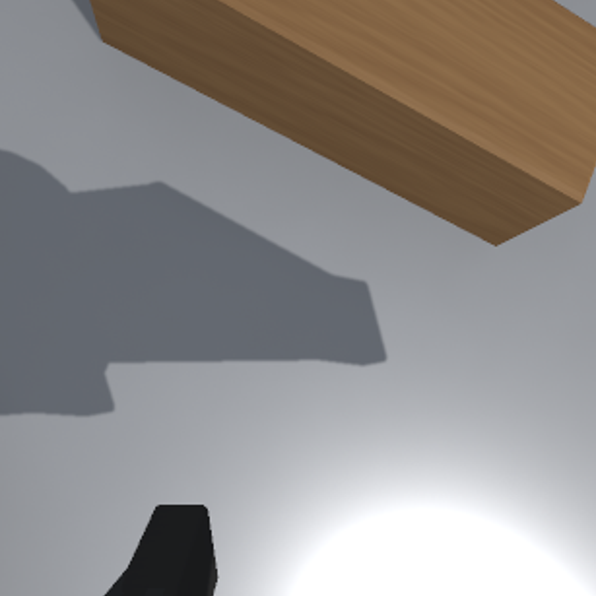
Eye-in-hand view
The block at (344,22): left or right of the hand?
Left

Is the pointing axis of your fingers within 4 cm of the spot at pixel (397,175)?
No

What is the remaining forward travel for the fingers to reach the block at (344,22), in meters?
Roughly 0.068 m

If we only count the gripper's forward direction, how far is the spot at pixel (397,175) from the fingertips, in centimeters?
Roughly 9.5 cm

